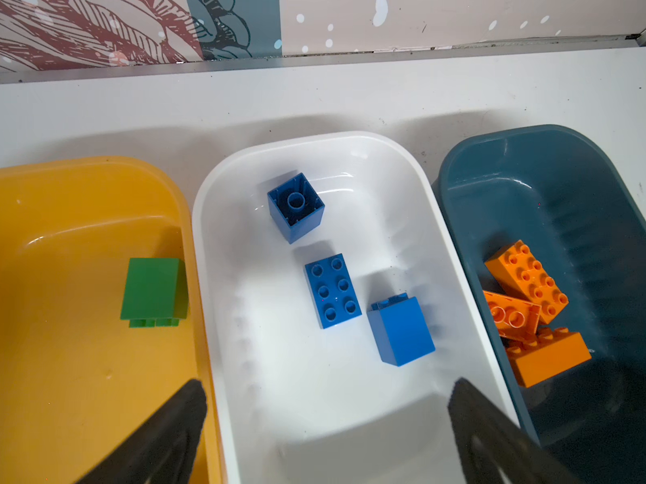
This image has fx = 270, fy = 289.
> In the wrist camera's frame, what's the left/right, up/down and forward/back translation from the yellow tub at pixel (53, 380) to the small green lego at pixel (156, 283)?
Options: left by 3 inches, then down by 2 inches, then back by 0 inches | right by 3 inches, then up by 2 inches, then back by 0 inches | right by 3 inches, then down by 2 inches, then back by 0 inches | left by 3 inches, then up by 2 inches, then back by 0 inches
right by 3 inches, then up by 2 inches, then back by 0 inches
> Should the gripper translate right or left in the image frame to decrease separation from the orange lego at pixel (519, 273)?
Options: left | right
right
> In the camera view, which way is the small green lego at pixel (156, 283) from the white tub at pixel (328, 416): left or right?
Options: right | left
left
> In the frame, which way do you look from the white tub at pixel (328, 416) to find the small green lego at pixel (156, 283): down or up?
Options: up | down
up
